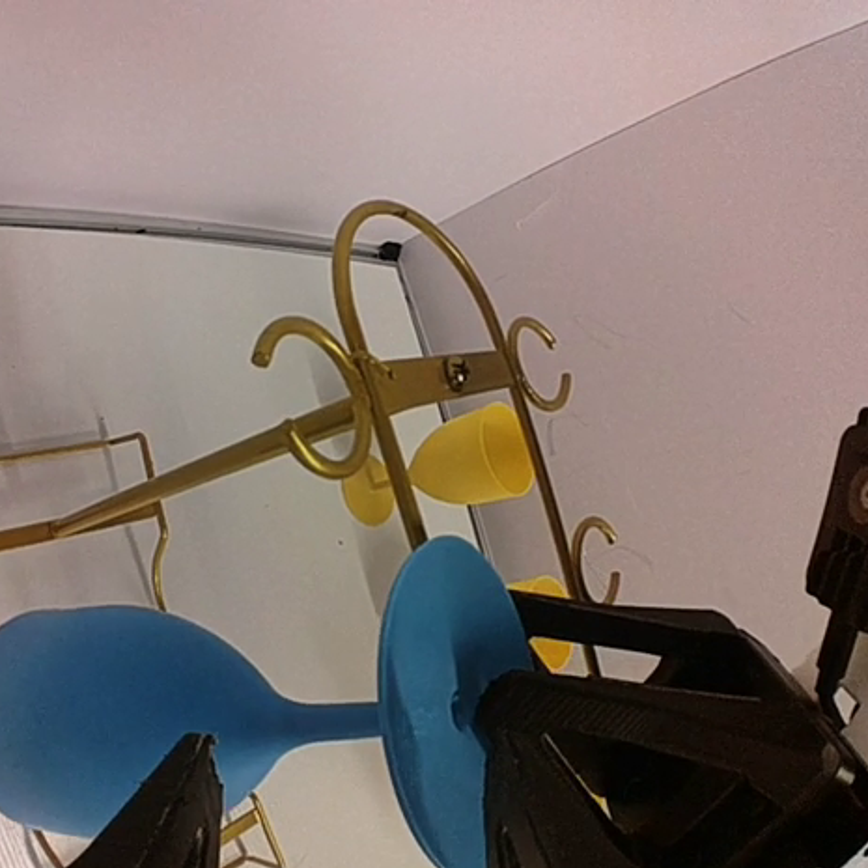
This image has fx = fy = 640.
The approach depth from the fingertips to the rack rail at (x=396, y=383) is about 7.7 cm.
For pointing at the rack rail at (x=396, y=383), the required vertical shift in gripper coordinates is up.
